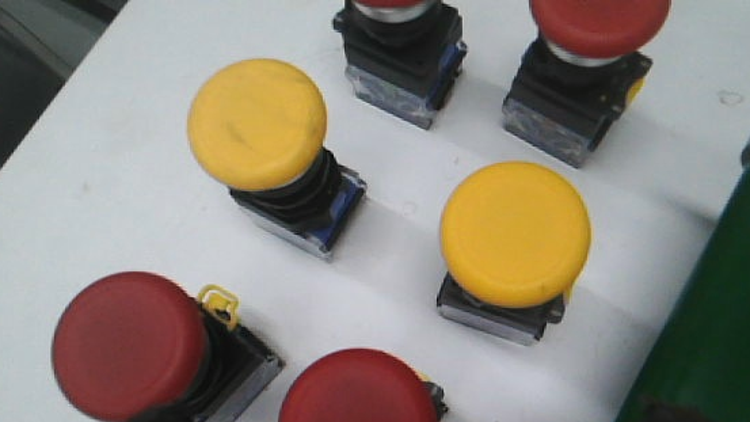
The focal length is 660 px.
**Question:** In a coordinate system for this image where y increases upward, would the yellow button seen at (x=257, y=116) get a lower y value than the red button seen at (x=358, y=414)?
**Answer:** no

**Question:** Would shoving the yellow button seen at (x=257, y=116) rightward bring it closer to the middle of the picture?
**Answer:** yes

**Question:** In the picture, is moving to the yellow button seen at (x=257, y=116) from the centre a move away from or towards the left edge?
**Answer:** towards

